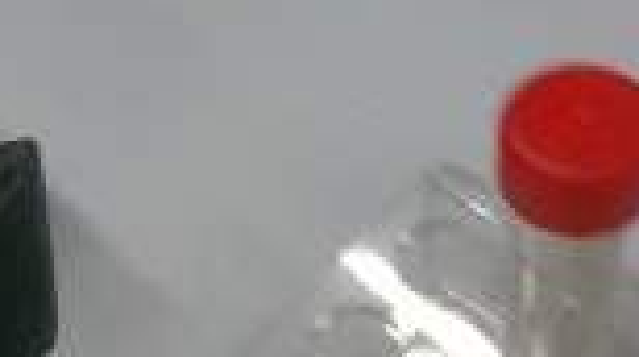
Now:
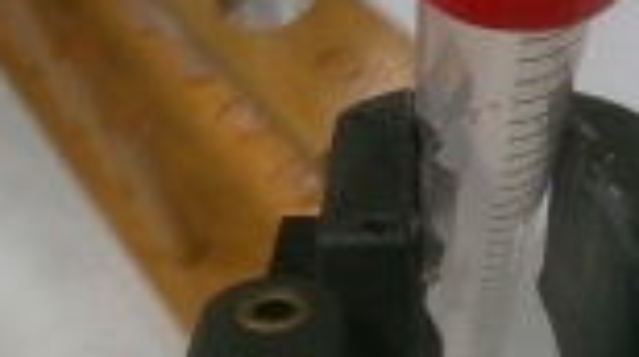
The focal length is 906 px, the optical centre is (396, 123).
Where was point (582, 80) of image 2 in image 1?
[187, 99]
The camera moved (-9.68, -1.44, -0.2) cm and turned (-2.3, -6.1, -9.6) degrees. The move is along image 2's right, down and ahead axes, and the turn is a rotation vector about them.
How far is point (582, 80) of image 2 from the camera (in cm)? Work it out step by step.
Same point in image 1: (187, 99)
Lens distortion: small
Without the rotation = (187, 99) rotated by (2.3, 6.1, 9.6) degrees = (295, 37)
Shift in x = 295 - 582 = -287 px
Pixels from centre = 295 - 396 = -101 px
Depth = (focal length · move right - pixels from centre · move ahead) / shift = (906 · (-9.68) - (-101) · (-0.2)) / (-287) = (-8770.08 - 20.2) / (-287) = -8790.28 / (-287) = 30.6 cm
